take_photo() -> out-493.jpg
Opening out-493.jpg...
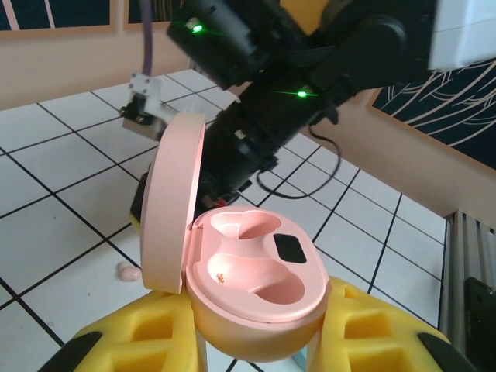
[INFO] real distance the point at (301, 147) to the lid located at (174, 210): 24.5 inches
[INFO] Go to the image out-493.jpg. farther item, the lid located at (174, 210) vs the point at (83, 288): the point at (83, 288)
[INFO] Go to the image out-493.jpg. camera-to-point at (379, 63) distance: 7.2 inches
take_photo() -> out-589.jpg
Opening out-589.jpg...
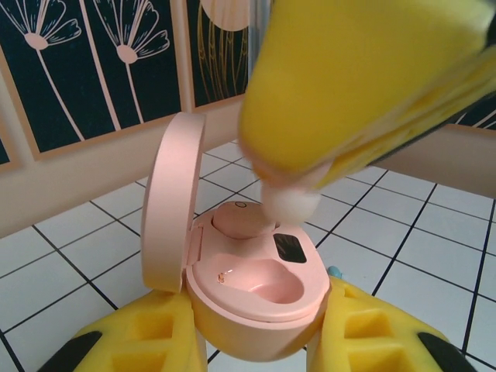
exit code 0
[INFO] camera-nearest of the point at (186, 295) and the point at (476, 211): the point at (186, 295)
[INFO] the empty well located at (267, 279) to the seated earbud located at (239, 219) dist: 0.8 inches
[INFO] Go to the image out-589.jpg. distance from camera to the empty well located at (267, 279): 3.3 inches
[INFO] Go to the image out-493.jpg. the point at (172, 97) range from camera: 26.1 inches
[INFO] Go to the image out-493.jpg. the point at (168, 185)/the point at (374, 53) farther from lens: the point at (374, 53)
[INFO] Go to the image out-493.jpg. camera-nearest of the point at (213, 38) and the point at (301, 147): the point at (213, 38)
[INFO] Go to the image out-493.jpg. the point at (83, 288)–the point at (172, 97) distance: 18.1 inches
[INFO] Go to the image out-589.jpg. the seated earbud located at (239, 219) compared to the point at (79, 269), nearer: the seated earbud located at (239, 219)
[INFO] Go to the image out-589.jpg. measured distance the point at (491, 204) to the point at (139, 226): 25.1 inches
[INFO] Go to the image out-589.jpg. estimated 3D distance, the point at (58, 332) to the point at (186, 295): 13.9 inches
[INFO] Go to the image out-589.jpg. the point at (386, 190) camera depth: 24.2 inches
